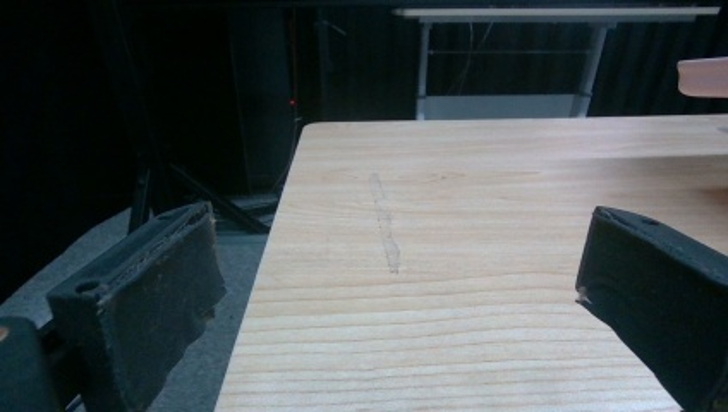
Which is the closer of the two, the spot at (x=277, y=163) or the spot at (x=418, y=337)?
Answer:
the spot at (x=418, y=337)
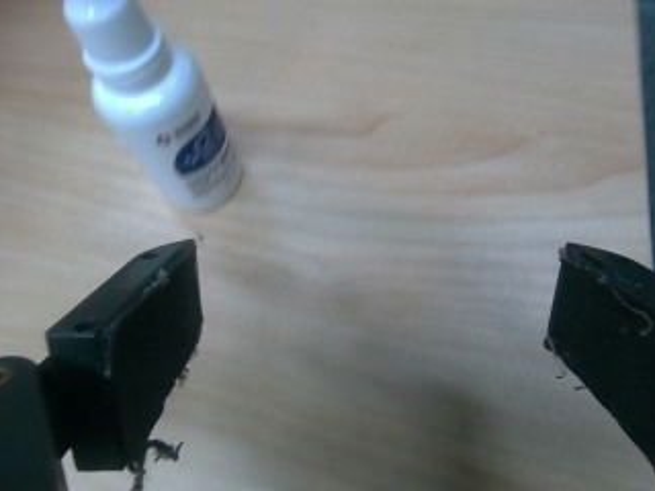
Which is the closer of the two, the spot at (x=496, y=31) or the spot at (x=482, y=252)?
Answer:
the spot at (x=482, y=252)
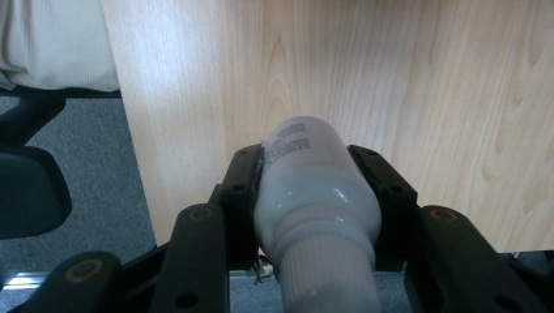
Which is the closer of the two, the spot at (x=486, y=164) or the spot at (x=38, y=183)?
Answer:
the spot at (x=38, y=183)
